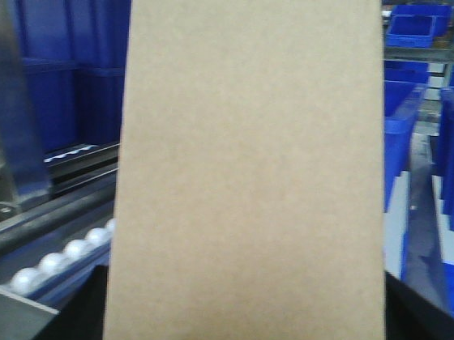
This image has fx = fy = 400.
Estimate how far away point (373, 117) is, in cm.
8.3
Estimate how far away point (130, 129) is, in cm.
8.4
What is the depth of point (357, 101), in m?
0.083
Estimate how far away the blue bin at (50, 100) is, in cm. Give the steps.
Actual span ≈ 16.4 cm
Opposite edges: (50, 60), (51, 150)
Span in pixels = √((51 − 50)² + (150 − 60)²) = 90 px
Distance = focal length × actual span / span in pixels = 400 × 16.4 / 90 = 72.9 cm
